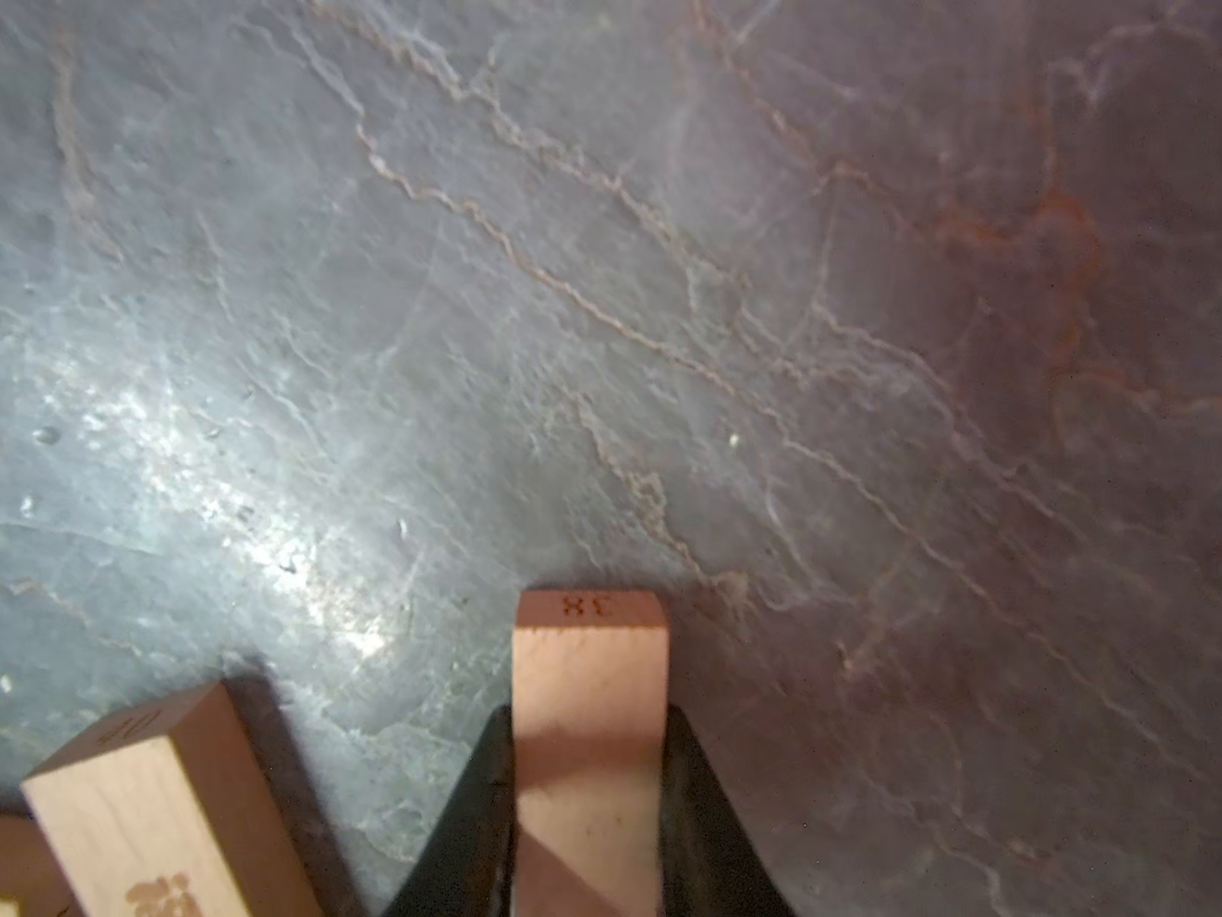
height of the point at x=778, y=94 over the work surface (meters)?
0.000
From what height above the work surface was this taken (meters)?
0.088
